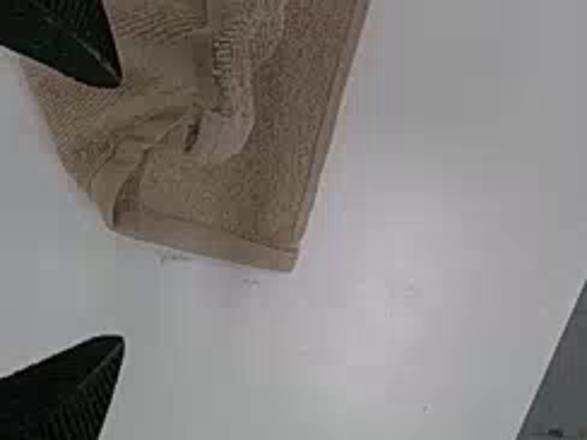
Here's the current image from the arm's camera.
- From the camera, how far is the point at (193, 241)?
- around 29.3cm
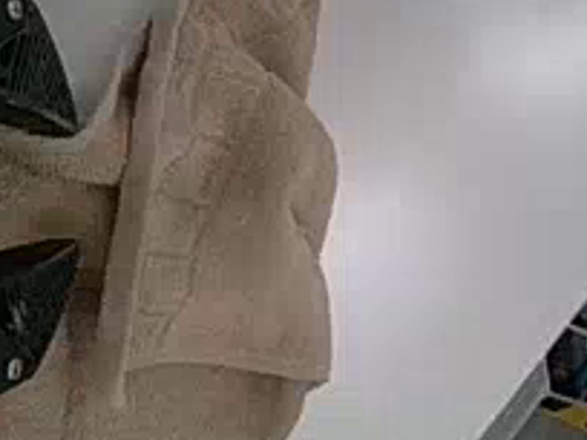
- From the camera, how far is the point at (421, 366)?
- around 47.9cm
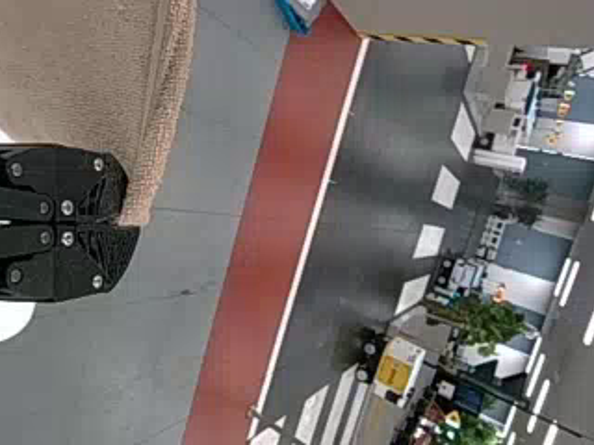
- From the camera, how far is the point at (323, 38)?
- around 239.2cm
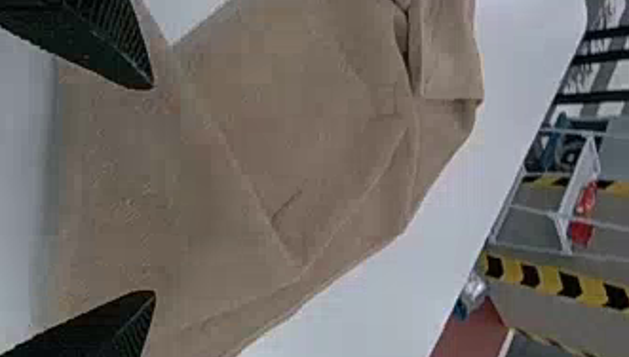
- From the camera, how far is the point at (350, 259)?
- around 42.7cm
